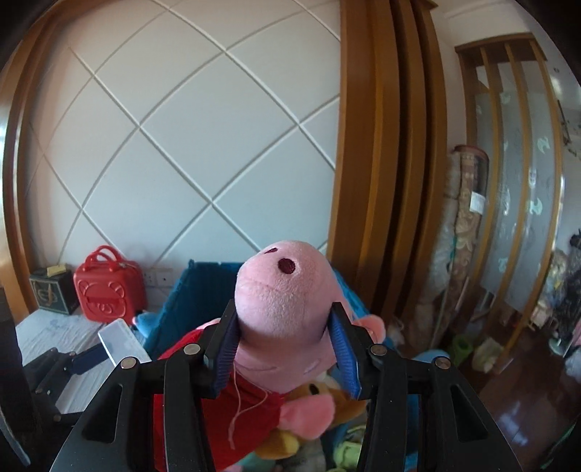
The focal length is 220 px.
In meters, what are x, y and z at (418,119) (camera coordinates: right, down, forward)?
(0.500, -0.482, 0.630)

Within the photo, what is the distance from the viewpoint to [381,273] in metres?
0.850

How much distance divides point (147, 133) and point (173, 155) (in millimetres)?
145

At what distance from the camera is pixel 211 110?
2.106ft

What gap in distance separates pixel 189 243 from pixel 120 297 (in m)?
0.339

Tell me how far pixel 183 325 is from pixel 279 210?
53.2 cm

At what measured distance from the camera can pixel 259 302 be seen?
91mm

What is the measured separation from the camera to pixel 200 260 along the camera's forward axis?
0.813 metres

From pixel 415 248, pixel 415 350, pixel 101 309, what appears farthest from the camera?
pixel 415 350

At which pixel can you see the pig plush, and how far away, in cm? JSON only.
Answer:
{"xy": [287, 301], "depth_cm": 9.0}

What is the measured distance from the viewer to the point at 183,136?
653 mm

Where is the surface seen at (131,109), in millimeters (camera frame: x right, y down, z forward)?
(-574, -516, 562)

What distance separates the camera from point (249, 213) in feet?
2.608

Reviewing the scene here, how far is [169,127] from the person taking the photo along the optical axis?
2.062ft

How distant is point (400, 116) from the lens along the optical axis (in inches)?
25.50

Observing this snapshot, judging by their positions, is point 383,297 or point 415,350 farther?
point 415,350

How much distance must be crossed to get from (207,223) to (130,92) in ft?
2.060

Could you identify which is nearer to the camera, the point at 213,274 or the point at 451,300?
the point at 213,274
